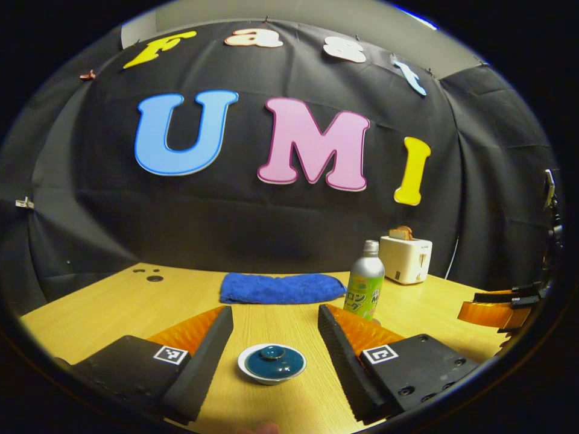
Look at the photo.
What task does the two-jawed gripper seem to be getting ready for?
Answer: Grasping the lidded teacup
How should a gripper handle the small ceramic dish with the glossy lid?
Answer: Gently, keeping it level
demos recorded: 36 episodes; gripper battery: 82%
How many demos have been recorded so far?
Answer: 36 episodes have been recorded so far.
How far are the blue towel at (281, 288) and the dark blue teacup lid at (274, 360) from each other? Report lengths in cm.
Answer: 33.5
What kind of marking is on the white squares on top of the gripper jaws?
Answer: Black-and-white fiducial tag pattern
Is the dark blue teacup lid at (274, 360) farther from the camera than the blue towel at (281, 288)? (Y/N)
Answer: N.
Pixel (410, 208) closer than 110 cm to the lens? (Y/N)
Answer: Y.
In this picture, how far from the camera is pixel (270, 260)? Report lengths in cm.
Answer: 62.4
